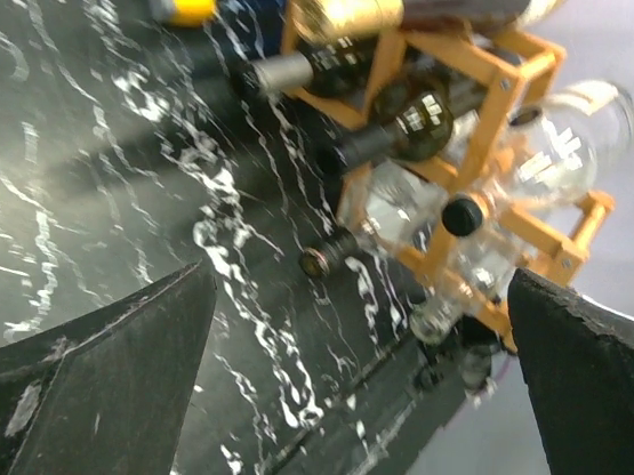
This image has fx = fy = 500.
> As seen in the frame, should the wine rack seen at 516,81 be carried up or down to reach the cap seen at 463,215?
down
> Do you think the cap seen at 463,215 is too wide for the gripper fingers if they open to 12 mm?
Yes
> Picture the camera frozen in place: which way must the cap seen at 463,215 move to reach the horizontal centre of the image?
left
